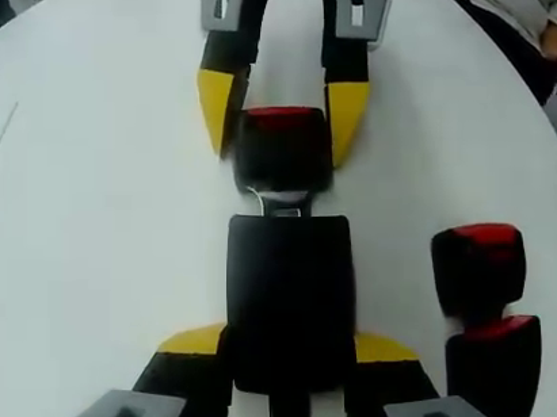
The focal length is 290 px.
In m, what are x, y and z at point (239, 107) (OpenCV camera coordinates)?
(-0.023, -0.059, 0.161)

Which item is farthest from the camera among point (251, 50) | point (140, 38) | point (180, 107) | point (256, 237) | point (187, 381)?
point (140, 38)

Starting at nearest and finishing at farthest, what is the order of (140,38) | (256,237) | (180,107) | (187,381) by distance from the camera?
1. (187,381)
2. (256,237)
3. (180,107)
4. (140,38)

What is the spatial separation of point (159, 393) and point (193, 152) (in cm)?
13.5

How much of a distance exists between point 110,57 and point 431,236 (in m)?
0.299

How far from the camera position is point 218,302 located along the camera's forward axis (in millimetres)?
132

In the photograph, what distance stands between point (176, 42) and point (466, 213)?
26.5 cm

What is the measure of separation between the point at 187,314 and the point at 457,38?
0.367 metres

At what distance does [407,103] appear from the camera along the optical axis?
0.188 metres

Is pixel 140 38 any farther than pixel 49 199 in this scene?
Yes

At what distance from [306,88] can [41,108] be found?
23.9 cm

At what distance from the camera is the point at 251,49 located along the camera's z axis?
0.143m

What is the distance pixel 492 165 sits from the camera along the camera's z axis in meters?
0.169

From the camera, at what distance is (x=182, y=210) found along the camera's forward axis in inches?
5.94

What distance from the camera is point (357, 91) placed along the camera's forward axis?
13.5 centimetres

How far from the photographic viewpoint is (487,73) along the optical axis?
8.53 inches

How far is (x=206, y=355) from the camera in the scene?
0.281 feet

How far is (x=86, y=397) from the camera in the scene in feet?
0.344

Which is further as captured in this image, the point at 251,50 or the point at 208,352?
the point at 251,50

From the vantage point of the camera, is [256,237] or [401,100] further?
[401,100]

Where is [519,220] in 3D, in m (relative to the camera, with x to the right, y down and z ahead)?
(0.170, 0.010, 0.152)

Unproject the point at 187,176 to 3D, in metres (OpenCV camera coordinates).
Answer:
(-0.052, -0.018, 0.159)

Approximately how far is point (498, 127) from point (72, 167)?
1.088 feet
